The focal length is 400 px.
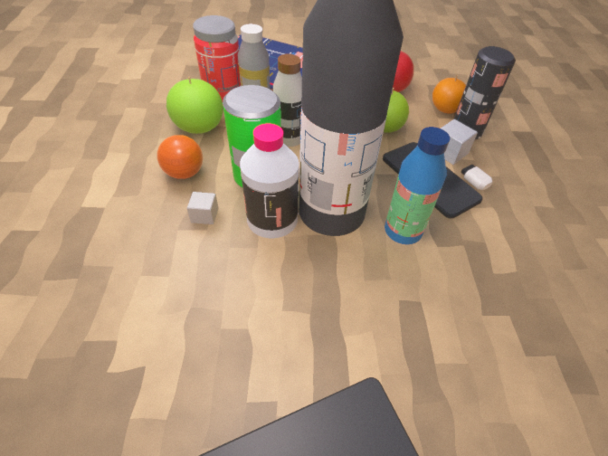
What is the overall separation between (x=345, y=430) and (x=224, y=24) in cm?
54.4

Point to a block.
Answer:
(203, 208)

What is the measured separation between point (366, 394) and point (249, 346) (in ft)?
0.41

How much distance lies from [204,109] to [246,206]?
7.27 inches

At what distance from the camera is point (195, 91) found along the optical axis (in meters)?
0.57

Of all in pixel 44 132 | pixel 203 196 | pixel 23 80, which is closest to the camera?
pixel 203 196

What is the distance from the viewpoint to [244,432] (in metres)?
0.35

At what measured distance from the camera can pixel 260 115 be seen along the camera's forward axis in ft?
1.48

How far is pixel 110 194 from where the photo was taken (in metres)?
0.53

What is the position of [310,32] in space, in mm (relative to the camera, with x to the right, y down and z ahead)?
(6, -163, 332)

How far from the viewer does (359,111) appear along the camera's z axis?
0.36 m

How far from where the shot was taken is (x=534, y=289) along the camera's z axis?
1.483 ft

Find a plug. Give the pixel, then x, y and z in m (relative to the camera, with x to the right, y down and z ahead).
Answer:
[477, 177], at (0.247, -0.072, 0.553)

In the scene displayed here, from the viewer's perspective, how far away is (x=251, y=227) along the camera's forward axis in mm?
493

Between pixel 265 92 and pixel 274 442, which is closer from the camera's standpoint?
pixel 274 442

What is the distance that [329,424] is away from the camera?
1.136 feet

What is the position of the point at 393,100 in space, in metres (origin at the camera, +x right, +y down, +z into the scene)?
(0.135, -0.191, 0.593)

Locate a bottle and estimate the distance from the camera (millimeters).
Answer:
(253, 58), 587 millimeters

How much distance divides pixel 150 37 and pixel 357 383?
762 mm

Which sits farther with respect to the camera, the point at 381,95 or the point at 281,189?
the point at 281,189
